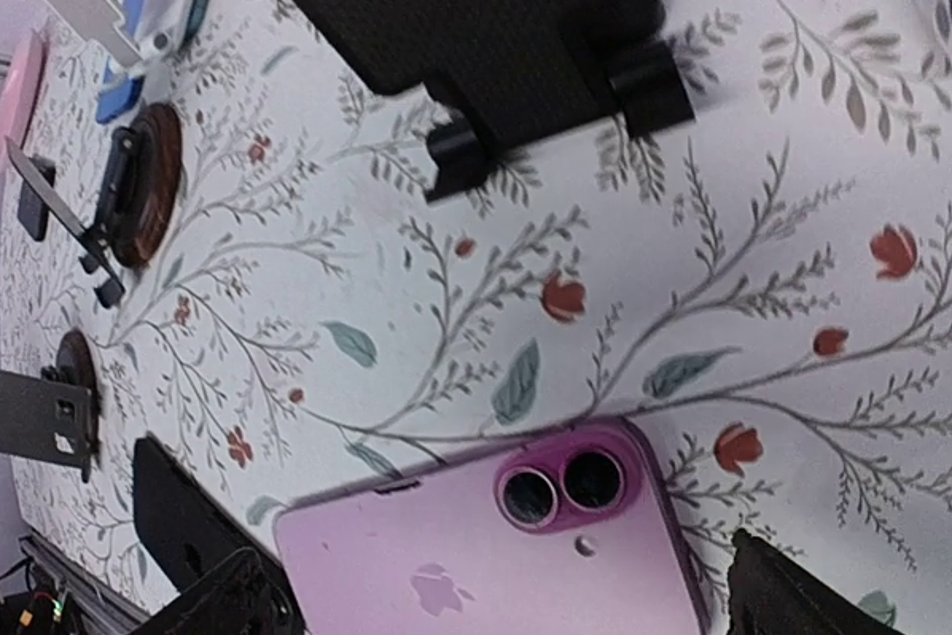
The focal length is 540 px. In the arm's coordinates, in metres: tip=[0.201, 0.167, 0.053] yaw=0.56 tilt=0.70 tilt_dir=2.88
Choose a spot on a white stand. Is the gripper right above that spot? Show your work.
White stand: pixel (134, 53)
Spot straight below the gripper: (569, 526)
Gap right in the image ≈ -0.221 m
Gap up in the image ≈ 0.195 m
Image right, in the arm's axes = (cos(yaw), sin(yaw)) = (cos(0.56), sin(0.56)) = (0.847, 0.531)
Image up, in the arm's axes = (-sin(yaw), cos(yaw)) = (-0.531, 0.847)
Move = gap right × image right + gap up × image up = -0.221 × (0.847, 0.531) + 0.195 × (-0.531, 0.847) = (-0.291, 0.048) m
Goal = tip + move = (0.201, 0.167) + (-0.291, 0.048) = (-0.090, 0.215) m
Length of the move = √((-0.291)² + 0.048²) = 0.295 m
Lined up (within 0.02 m)? 0.295 ≥ 0.02, so no
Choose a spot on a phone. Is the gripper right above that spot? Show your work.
Phone: pixel (527, 562)
Spot straight below the gripper: (569, 526)
Gap right in the image ≈ -0.014 m
Gap up in the image ≈ -0.015 m
Image right, in the arm's axes = (cos(yaw), sin(yaw)) = (cos(0.56), sin(0.56)) = (0.847, 0.531)
Image up, in the arm's axes = (-sin(yaw), cos(yaw)) = (-0.531, 0.847)
Move = gap right × image right + gap up × image up = -0.014 × (0.847, 0.531) + (-0.015) × (-0.531, 0.847) = (-0.004, -0.020) m
Goal = tip + move = (0.201, 0.167) + (-0.004, -0.020) = (0.197, 0.147) m
Length of the move = √((-0.004)² + (-0.020)²) = 0.02040 m
Lined up (within 0.02 m)? 0.02040 ≥ 0.02, so no
